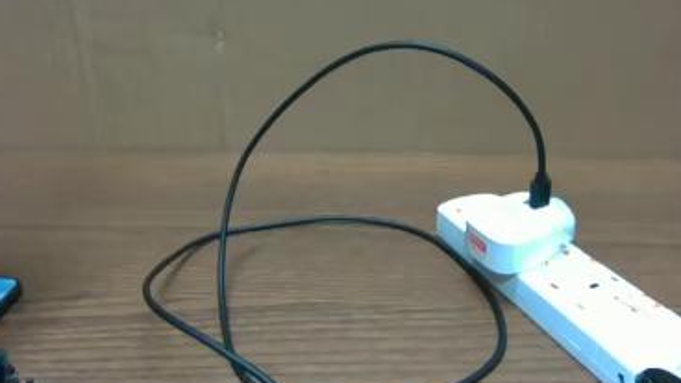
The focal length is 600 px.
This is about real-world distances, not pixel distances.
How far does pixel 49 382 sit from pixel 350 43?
395 millimetres

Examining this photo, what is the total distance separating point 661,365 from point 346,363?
171 millimetres

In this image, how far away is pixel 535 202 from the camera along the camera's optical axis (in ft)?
1.303

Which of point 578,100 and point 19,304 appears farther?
point 578,100

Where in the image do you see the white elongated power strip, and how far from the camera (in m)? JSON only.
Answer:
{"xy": [594, 309], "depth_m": 0.355}

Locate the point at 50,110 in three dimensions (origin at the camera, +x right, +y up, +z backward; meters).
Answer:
(-0.316, 0.089, -0.649)

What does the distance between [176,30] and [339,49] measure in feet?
0.541

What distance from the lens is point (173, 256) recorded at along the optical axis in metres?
0.463

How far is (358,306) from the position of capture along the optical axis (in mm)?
406

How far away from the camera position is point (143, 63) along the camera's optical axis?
61.7cm

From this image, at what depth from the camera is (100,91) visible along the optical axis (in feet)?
2.084

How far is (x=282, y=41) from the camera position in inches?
23.40

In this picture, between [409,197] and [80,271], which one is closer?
[80,271]

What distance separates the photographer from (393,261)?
45.2cm

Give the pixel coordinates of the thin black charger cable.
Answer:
(382, 49)

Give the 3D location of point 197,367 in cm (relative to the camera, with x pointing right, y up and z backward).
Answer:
(-8.6, -10.5, -35.9)

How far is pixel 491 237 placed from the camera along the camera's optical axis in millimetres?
387

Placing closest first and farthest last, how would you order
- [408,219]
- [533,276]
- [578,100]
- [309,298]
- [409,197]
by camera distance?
[533,276] < [309,298] < [408,219] < [409,197] < [578,100]

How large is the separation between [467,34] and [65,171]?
1.399 ft
